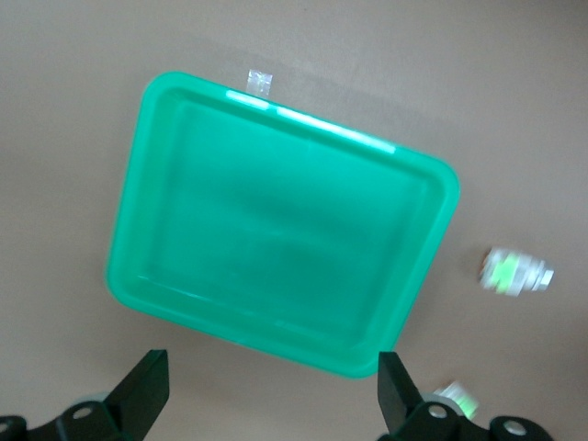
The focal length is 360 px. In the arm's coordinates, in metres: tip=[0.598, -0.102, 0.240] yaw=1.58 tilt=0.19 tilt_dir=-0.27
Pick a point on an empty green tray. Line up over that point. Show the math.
Empty green tray: at (277, 239)
Where the gripper would land: (298, 220)
Gap right in the image ≈ -0.025 m
Gap up in the image ≈ -0.022 m
Image right, in the arm's axes = (cos(yaw), sin(yaw)) = (cos(1.58), sin(1.58)) = (-0.009, 1.000)
Image up, in the arm's axes = (-sin(yaw), cos(yaw)) = (-1.000, -0.009)
Move = gap right * image right + gap up * image up = -0.025 * (-0.009, 1.000) + (-0.022) * (-1.000, -0.009) = (0.022, -0.025) m
Target = tip + move = (0.598, -0.102) + (0.022, -0.025) = (0.620, -0.127) m
Length of the move = sqrt(0.022^2 + (-0.025)^2) = 0.033 m
Lined up to begin with (within 0.02 m)? 0.033 >= 0.02, so no
